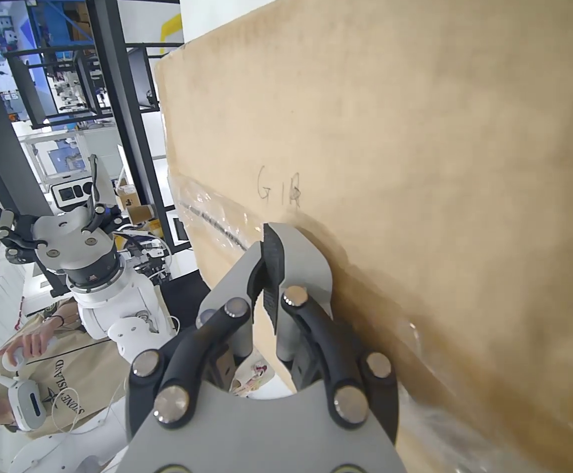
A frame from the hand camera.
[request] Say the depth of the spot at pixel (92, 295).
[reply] 28.4 cm
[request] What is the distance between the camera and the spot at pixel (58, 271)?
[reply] 26.2 cm
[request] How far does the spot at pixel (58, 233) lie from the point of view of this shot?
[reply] 23.4 cm
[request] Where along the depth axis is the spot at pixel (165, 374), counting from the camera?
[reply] 6.5 cm
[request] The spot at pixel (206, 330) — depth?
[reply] 7.4 cm
